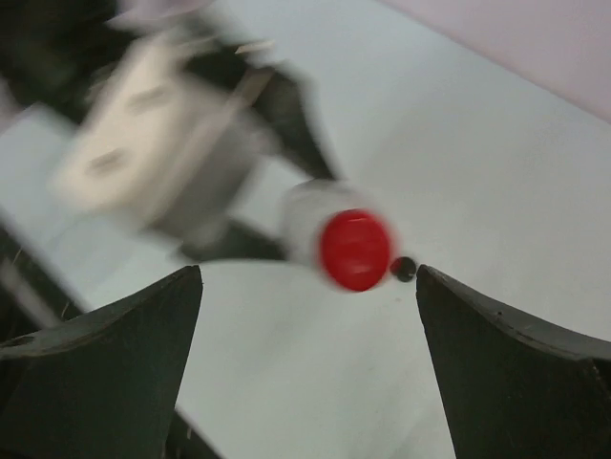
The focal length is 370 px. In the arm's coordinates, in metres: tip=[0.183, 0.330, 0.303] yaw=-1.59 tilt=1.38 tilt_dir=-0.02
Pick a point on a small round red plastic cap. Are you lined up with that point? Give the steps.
Small round red plastic cap: pixel (355, 248)
Going straight down, the gripper lands at: (304, 374)
Gap right in the picture ≈ 0.017 m
Gap up in the picture ≈ 0.004 m
Picture right, in the arm's axes = (cos(yaw), sin(yaw)) = (cos(-1.59), sin(-1.59)) = (-0.019, -1.000)
Picture up, in the arm's axes = (-sin(yaw), cos(yaw)) = (1.000, -0.019)
Move = gap right × picture right + gap up × picture up = 0.017 × (-0.019, -1.000) + 0.004 × (1.000, -0.019) = (0.004, -0.017) m
New position = tip + move = (0.183, 0.330) + (0.004, -0.017) = (0.187, 0.313) m
Length of the move = √(0.004² + (-0.017)²) = 0.017 m
Lined up (within 0.02 m)? 0.017 < 0.02, so yes
